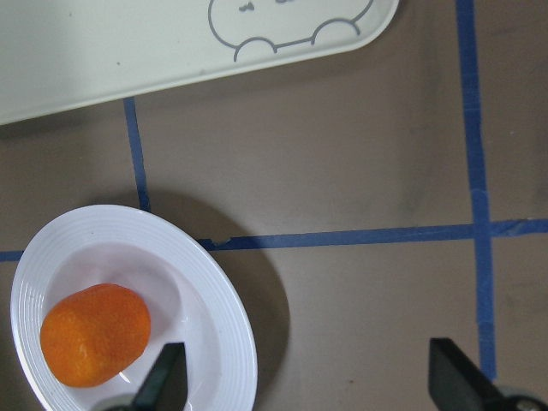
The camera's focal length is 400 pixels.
(1) If the gripper was sweeping leftward in the camera view to line up with the orange located at column 96, row 331 and stopped now, which describes its error, overshot or stopped short?
Solution: stopped short
(2) Swinging the camera right or left: which one points it more at the orange located at column 96, row 331?
Solution: left
